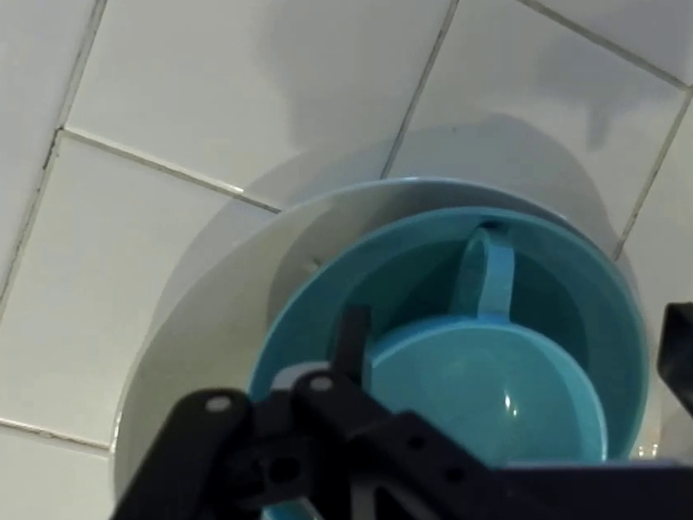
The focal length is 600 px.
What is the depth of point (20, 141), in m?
0.206
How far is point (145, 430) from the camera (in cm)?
21.2
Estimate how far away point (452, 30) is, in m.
0.232
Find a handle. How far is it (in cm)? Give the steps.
Pixel: (484, 287)
Edges: (478, 317), (491, 229)
Size in the image = sqrt((491 - 478)^2 + (317 - 229)^2) = 89 px
Actual size: about 3.0 cm
Distance from the camera = focal length * actual size / size in the image = 600 * 3.0 / 89 = 20.2 cm
